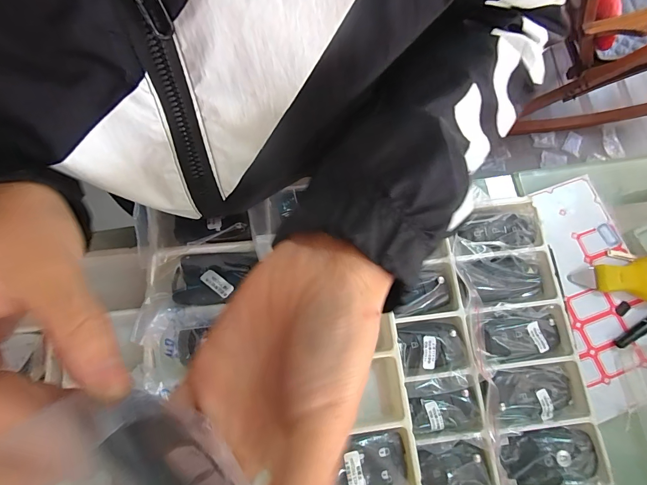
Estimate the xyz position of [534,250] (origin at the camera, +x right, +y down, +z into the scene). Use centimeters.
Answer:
(18.3, 0.7, 29.3)

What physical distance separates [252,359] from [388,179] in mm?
94

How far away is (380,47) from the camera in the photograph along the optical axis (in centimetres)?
15.0

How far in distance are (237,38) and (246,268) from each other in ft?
0.52

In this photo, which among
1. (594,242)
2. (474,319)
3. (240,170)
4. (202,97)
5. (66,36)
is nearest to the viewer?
(66,36)

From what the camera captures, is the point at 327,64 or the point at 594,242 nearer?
the point at 327,64

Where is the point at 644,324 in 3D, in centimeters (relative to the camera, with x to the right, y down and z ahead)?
(27.8, 7.1, 28.8)

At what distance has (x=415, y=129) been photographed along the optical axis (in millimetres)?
154

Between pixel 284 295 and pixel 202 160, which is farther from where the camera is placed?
pixel 202 160

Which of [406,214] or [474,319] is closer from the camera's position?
[406,214]

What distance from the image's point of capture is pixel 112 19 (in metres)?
0.14

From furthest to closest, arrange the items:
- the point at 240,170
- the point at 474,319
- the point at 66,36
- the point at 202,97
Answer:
the point at 474,319, the point at 240,170, the point at 202,97, the point at 66,36

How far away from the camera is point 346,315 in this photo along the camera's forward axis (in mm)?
123

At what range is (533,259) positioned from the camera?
0.29 metres

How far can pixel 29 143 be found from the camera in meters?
0.15

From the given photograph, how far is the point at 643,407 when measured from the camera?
0.28 meters

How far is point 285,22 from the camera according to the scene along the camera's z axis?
14.4 centimetres

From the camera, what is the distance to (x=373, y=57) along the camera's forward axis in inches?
6.03

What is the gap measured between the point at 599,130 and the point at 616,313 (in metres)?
1.43

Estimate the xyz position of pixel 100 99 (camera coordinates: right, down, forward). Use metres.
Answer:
(-0.096, -0.061, 0.153)

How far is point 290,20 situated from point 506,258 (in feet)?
0.82

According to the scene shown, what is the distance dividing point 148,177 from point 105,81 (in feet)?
0.15

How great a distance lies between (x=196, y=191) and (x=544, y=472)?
1.023 ft
